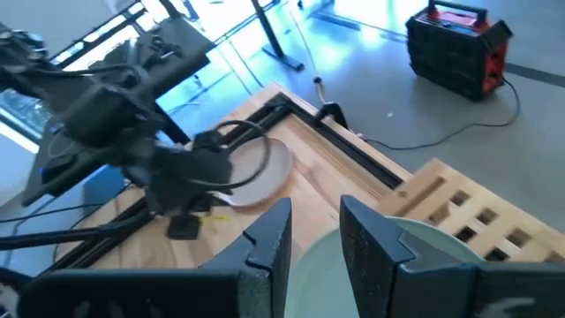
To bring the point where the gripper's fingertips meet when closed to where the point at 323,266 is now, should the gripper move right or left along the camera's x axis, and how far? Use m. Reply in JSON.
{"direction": "right", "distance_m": 0.025}

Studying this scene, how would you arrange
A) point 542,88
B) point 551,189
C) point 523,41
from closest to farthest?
point 551,189, point 542,88, point 523,41

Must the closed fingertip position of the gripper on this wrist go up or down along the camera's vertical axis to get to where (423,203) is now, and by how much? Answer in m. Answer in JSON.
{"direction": "down", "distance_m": 0.025}

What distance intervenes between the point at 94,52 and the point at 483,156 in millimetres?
3323

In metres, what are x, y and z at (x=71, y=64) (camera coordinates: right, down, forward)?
(-2.082, -0.916, 2.727)

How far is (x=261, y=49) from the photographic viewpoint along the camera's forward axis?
3127mm

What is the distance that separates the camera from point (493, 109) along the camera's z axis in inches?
58.63

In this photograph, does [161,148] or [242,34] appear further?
[242,34]

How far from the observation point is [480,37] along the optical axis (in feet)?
4.30

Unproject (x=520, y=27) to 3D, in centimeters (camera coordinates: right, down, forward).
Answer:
(147.2, -83.7, 179.5)

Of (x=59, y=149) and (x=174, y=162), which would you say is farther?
(x=59, y=149)

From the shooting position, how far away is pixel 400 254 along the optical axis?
0.06 m

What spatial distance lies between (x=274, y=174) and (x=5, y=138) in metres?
3.77

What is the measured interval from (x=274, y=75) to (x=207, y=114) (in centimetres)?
73.5

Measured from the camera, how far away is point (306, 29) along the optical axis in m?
3.02

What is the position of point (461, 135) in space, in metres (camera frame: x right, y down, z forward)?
(0.899, -0.127, 1.474)

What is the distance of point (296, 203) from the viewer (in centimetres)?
56.3

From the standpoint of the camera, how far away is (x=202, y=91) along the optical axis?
3112mm

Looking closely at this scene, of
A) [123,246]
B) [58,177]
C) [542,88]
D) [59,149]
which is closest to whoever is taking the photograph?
[123,246]

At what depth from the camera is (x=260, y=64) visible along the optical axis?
9.689 feet

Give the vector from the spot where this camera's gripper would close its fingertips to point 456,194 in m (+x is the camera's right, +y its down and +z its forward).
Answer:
(0.157, 0.016, 0.173)

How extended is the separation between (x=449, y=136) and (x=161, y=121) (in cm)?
153.0

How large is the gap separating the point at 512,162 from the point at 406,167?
44.9 cm

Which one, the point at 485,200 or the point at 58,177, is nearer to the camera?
the point at 485,200

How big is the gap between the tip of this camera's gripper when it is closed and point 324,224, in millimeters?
416

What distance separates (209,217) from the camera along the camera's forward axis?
630 millimetres

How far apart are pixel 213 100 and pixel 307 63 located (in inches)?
40.22
